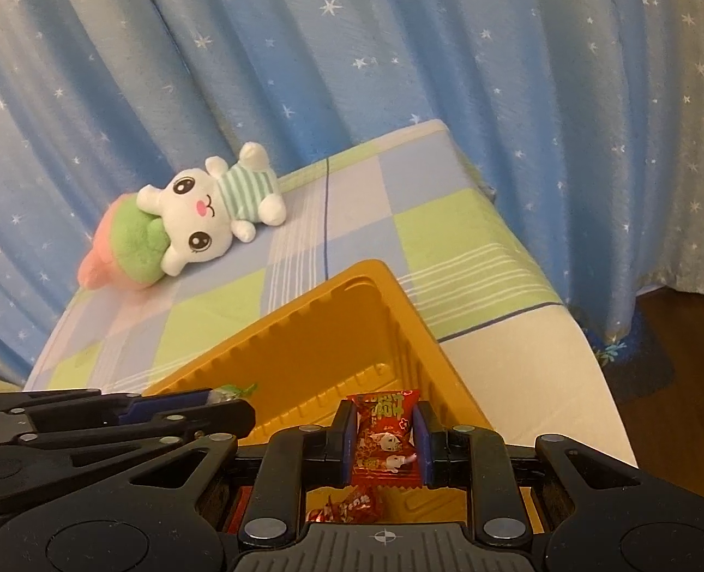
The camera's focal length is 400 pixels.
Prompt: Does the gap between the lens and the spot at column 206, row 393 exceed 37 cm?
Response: No

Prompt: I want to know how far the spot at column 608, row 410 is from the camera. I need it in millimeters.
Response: About 188 mm.

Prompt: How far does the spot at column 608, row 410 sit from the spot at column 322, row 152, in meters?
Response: About 0.620 m apart.

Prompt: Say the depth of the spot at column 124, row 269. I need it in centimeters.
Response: The spot at column 124, row 269 sits about 48.7 cm away.

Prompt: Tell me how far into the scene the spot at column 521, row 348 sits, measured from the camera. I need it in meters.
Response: 0.243 m, roughly.

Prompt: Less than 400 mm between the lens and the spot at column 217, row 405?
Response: Yes

